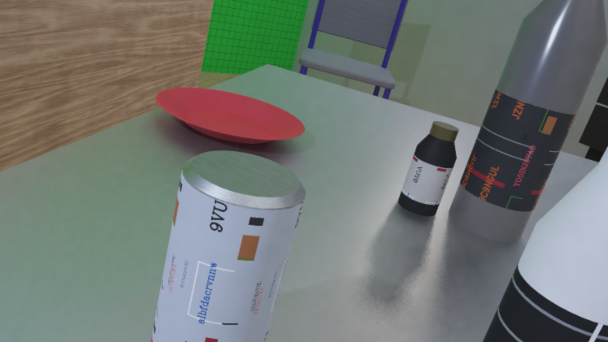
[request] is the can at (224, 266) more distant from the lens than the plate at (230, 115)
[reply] Nope
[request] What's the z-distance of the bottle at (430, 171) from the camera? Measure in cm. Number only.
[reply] 60.8
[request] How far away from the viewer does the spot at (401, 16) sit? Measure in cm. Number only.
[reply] 263.9
